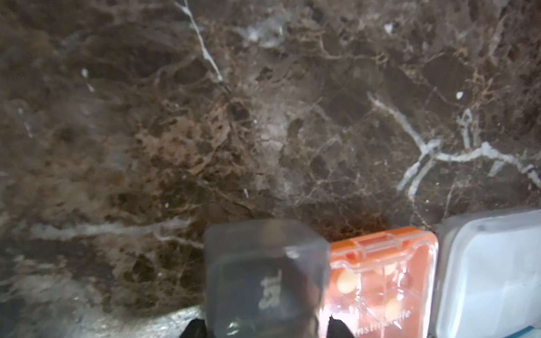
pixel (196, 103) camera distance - 3.7 inches.
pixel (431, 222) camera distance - 5.9 inches.
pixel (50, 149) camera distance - 3.1 inches.
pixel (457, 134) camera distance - 5.7 inches.
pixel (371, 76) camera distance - 4.7 inches.
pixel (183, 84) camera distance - 3.6 inches.
